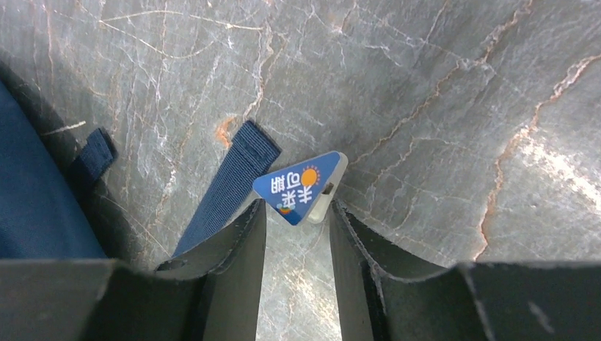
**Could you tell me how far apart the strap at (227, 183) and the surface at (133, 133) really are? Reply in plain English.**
About 0.083 m apart.

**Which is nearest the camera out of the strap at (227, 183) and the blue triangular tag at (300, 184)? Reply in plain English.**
The blue triangular tag.

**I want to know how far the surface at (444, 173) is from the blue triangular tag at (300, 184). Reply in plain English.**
That's roughly 0.061 m.

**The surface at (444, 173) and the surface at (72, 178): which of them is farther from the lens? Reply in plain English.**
The surface at (72, 178), it's more distant.

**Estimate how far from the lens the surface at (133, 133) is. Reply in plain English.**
About 0.211 m from the camera.

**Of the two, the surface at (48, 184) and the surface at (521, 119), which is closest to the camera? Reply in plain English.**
It's the surface at (521, 119).

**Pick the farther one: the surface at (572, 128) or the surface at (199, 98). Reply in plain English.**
It's the surface at (199, 98).

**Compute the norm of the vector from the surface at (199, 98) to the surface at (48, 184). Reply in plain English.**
Straight line: 0.121 m.

